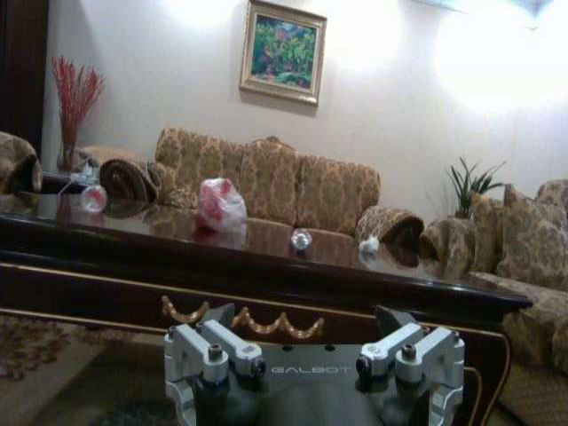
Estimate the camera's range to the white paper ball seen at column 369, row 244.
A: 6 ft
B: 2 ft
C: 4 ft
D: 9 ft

C

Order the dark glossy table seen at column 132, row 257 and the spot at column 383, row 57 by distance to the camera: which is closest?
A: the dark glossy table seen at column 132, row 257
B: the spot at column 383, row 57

A

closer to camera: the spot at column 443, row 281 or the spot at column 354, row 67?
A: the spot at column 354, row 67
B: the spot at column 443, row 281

B

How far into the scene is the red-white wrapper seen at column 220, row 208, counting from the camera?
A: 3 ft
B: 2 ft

A

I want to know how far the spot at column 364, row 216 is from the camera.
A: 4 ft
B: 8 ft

B

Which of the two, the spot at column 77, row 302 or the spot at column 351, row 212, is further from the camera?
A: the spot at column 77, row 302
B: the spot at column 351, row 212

B

